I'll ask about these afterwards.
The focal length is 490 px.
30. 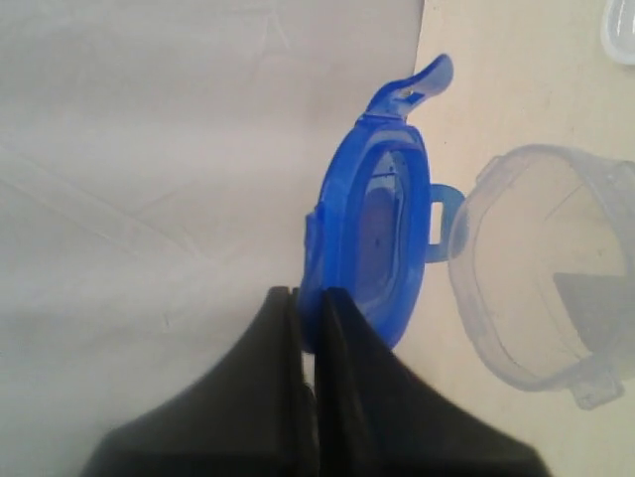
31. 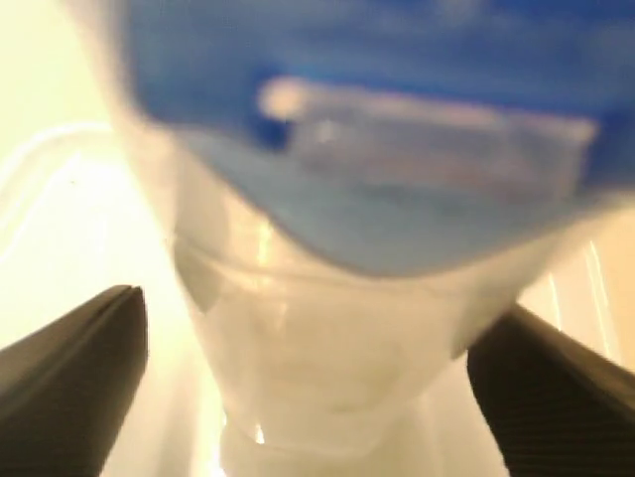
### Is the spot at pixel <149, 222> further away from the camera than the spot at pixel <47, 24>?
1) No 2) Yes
1

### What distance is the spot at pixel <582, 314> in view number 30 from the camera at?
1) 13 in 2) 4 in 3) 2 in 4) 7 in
1

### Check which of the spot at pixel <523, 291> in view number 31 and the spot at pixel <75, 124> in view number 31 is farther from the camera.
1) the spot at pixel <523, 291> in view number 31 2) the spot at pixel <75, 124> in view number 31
2

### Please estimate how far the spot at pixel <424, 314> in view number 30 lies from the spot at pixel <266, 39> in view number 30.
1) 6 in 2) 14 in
2

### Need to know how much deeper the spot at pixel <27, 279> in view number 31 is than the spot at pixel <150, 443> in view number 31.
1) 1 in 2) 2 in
1

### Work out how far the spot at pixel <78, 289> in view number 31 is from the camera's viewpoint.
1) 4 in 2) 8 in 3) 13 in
2

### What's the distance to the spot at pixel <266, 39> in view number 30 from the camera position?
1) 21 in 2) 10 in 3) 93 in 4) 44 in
1

